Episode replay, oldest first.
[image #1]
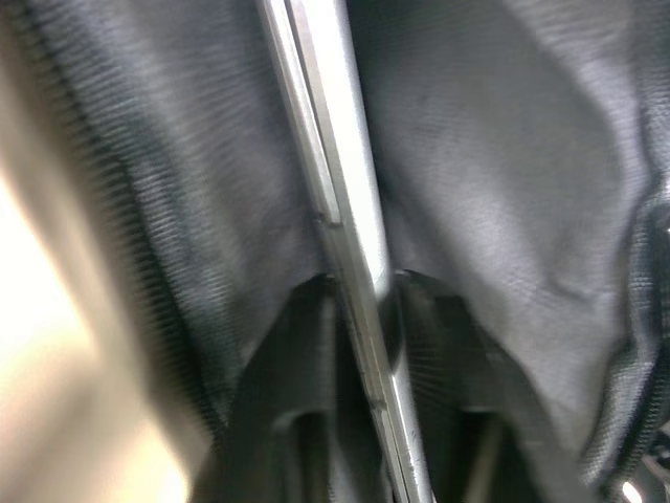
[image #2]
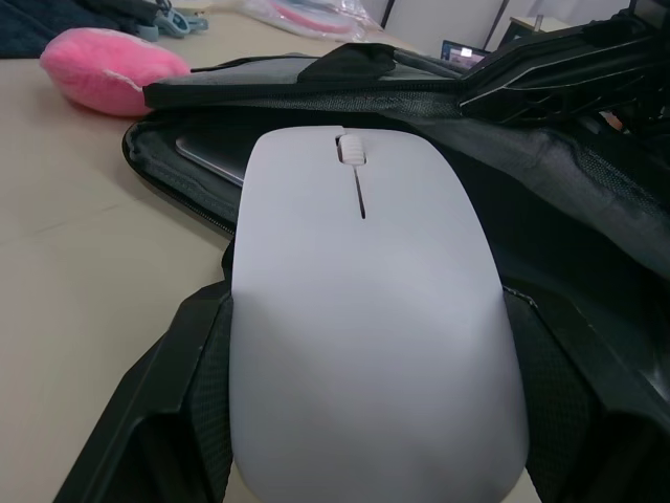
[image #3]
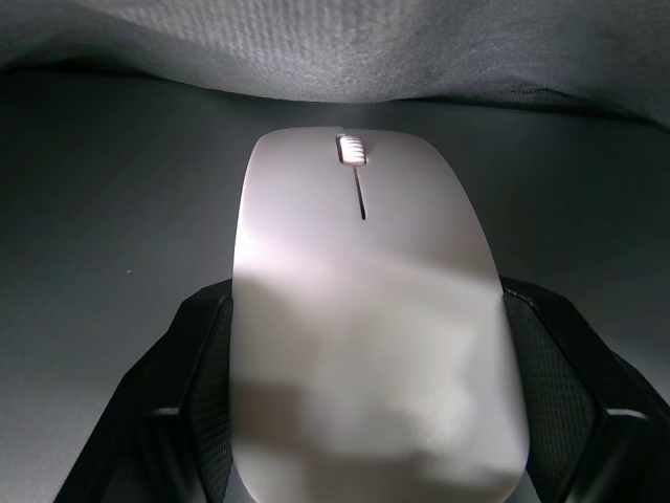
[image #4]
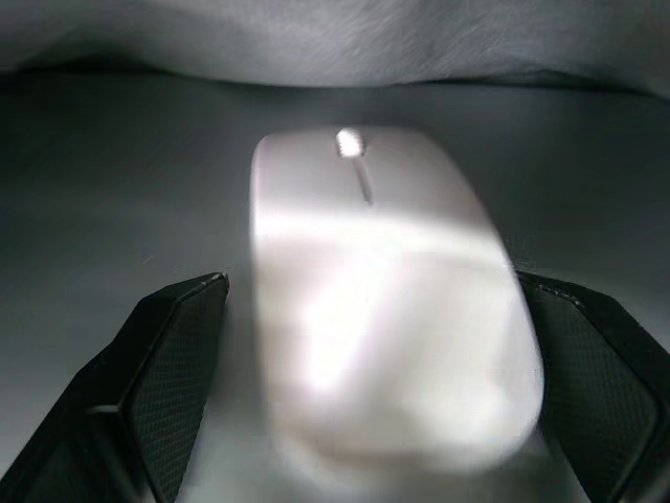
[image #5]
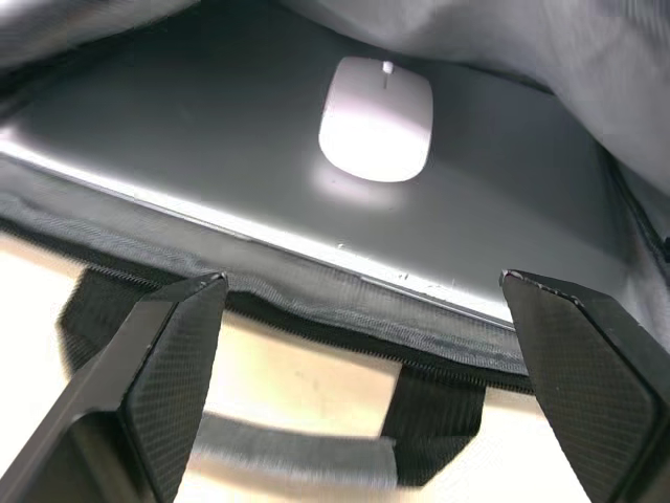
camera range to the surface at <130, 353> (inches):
2.5
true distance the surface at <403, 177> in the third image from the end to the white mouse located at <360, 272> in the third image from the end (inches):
1.3
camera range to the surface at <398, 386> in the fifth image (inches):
6.1
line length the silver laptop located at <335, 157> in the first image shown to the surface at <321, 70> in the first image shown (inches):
0.6
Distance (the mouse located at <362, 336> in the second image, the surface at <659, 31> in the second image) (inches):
5.6
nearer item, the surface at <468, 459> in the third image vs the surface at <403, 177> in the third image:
surface at <468, 459> in the third image
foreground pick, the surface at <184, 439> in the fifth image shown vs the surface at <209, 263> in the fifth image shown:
surface at <184, 439> in the fifth image shown
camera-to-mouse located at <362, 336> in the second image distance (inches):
2.7
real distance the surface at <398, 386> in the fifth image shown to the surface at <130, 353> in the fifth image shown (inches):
4.4
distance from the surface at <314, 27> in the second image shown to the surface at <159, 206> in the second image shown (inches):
19.8
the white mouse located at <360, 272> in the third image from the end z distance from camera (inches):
3.1
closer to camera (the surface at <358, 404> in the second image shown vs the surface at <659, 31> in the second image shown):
surface at <358, 404> in the second image shown
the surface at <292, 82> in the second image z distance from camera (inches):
7.5
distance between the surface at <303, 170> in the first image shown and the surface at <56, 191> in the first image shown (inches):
1.6
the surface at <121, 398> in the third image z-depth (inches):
2.4
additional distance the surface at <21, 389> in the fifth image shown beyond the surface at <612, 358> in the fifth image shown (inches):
3.0
